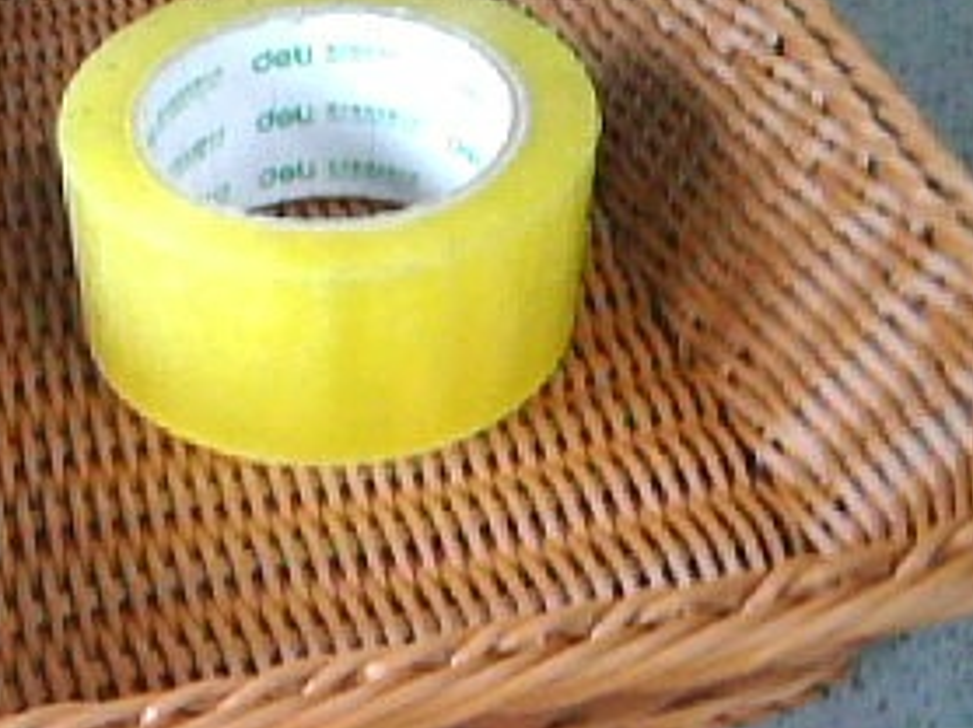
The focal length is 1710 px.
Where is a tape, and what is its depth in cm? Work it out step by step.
Location: (358, 337)
Endpoints: (71, 218), (586, 218)
Span in pixels = 586 − 71 = 515 px
Actual span ≈ 10.1 cm
Depth = focal length × actual span / span in pixels = 1710 × 10.1 / 515 = 33.5 cm
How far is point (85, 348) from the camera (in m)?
0.38
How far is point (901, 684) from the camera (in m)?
0.33
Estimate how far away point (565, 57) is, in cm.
36.2
